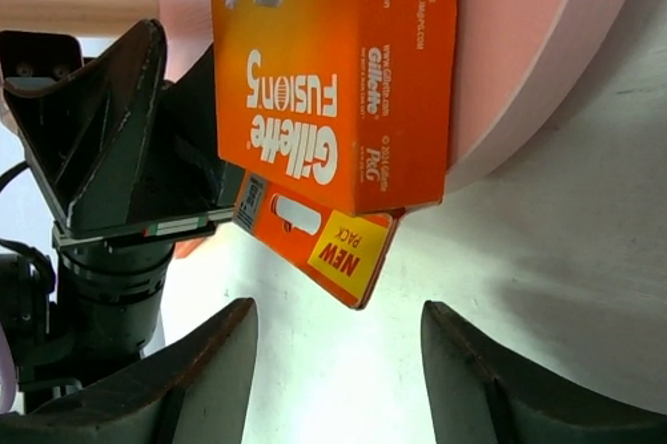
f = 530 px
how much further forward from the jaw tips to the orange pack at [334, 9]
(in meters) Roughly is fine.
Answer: 0.02
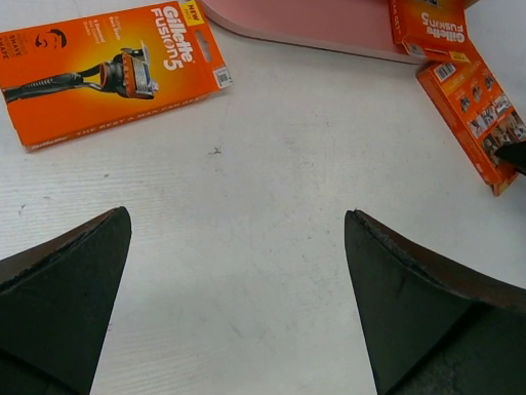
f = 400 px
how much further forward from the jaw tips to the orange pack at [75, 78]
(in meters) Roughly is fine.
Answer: 0.20
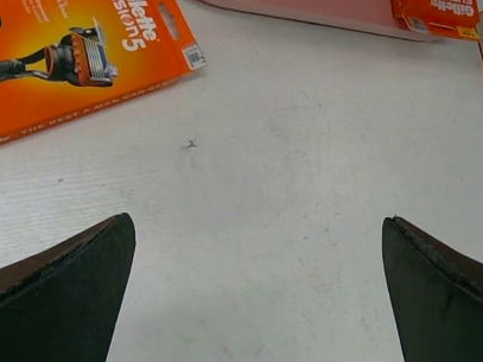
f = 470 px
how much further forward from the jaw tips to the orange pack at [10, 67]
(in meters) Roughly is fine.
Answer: 0.19
